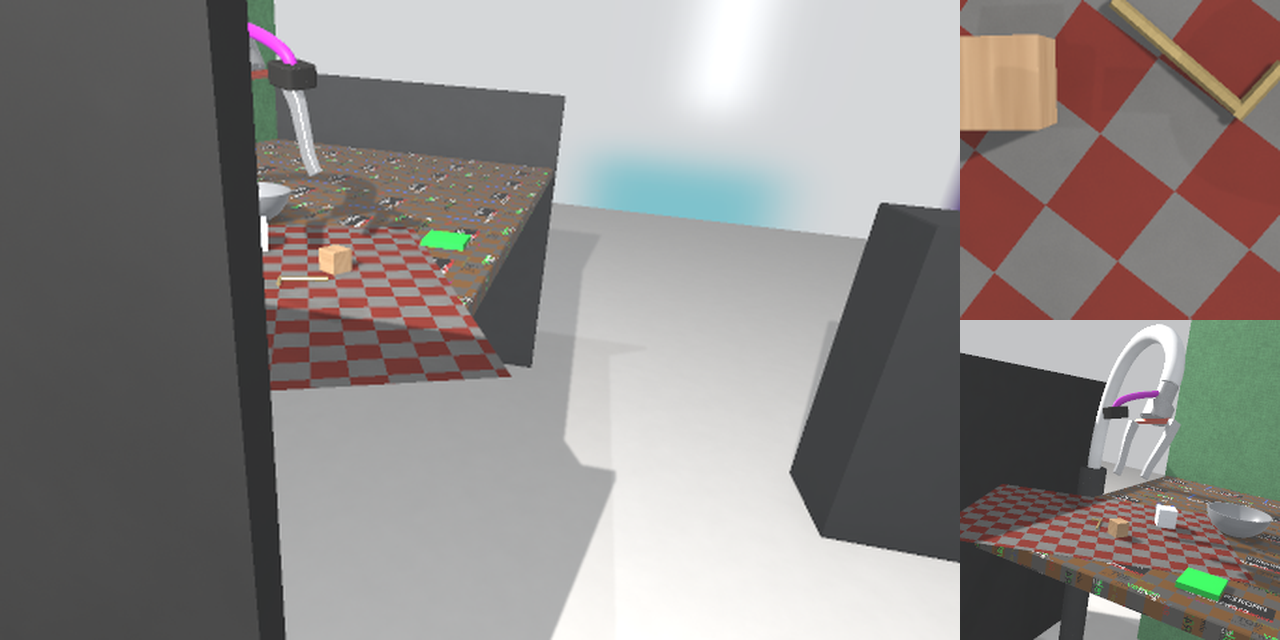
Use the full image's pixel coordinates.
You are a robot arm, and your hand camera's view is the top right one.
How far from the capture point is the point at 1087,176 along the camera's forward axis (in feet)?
0.73

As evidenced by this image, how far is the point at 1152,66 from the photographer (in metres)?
0.21

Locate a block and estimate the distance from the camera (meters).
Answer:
(1002,81), 0.191 meters

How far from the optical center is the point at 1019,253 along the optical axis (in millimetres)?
228

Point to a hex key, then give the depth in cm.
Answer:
(1195, 68), 21.0 cm

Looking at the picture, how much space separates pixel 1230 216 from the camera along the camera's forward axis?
21.9 centimetres
